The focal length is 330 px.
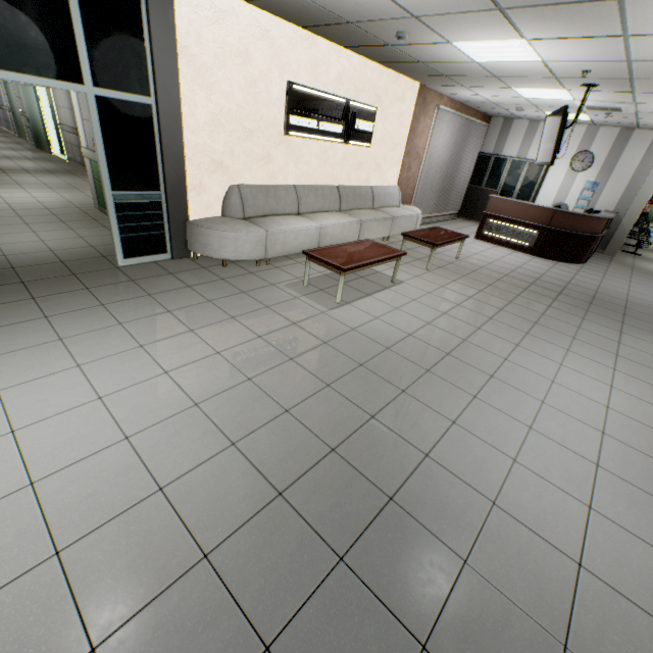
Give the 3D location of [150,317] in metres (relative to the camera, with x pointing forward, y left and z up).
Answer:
(3.53, 1.90, 0.09)

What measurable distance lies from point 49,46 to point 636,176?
42.8 feet

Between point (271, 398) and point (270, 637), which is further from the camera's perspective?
point (271, 398)

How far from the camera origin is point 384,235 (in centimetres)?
753

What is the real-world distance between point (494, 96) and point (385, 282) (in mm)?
5935

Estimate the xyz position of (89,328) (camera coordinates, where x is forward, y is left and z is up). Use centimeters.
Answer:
(322, 234, -2)

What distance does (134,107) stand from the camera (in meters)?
3.95

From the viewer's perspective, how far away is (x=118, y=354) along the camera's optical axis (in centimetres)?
294

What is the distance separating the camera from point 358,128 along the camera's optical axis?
6.65 metres

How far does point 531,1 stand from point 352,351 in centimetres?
373

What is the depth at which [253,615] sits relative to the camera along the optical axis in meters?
1.50

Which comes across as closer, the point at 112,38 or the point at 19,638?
the point at 19,638

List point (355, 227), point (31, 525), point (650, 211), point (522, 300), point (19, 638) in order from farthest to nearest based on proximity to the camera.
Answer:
point (650, 211) → point (355, 227) → point (522, 300) → point (31, 525) → point (19, 638)

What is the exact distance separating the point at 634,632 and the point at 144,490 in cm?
271

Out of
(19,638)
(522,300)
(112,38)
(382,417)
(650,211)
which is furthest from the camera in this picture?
(650,211)

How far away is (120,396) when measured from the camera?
2.52 metres

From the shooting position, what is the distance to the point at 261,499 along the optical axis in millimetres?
1978

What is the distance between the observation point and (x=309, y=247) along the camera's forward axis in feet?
19.2

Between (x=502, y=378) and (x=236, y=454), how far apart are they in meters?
2.79

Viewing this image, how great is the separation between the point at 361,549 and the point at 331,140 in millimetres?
6552

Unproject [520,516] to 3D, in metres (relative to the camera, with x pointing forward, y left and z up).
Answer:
(2.11, -1.26, -1.23)

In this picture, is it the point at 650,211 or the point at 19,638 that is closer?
the point at 19,638

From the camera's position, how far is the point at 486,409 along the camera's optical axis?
2982 mm
